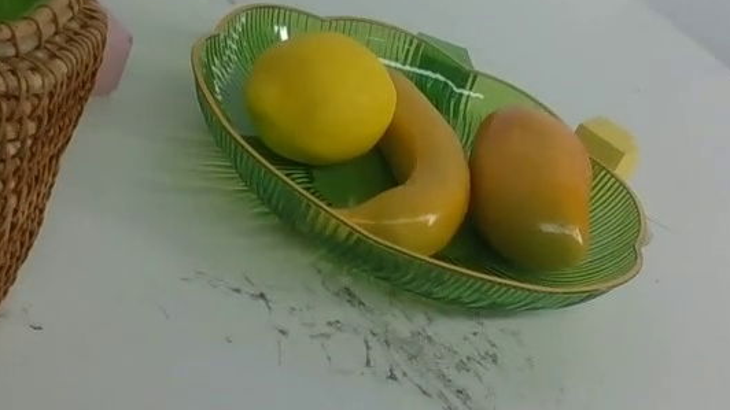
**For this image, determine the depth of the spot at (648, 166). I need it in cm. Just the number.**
79.6

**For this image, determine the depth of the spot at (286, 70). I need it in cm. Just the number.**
57.6

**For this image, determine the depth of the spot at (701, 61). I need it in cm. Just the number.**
104.8

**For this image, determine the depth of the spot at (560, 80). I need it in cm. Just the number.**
85.9

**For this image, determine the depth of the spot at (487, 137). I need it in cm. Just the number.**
61.2

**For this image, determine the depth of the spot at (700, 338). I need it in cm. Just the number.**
63.1

